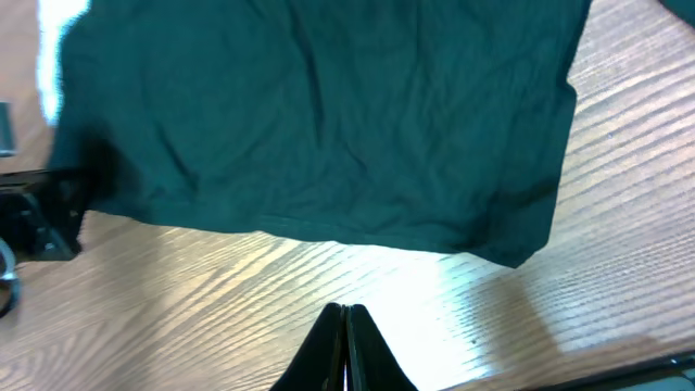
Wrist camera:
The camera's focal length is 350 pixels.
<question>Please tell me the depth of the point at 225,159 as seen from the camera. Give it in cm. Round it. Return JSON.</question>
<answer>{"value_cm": 33}</answer>
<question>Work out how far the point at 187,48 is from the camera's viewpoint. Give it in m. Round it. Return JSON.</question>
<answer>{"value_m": 0.33}</answer>
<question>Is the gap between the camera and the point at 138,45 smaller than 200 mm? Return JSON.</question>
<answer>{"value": false}</answer>
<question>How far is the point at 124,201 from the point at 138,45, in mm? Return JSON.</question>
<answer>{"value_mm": 161}</answer>
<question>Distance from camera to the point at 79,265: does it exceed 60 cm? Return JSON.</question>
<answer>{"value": false}</answer>
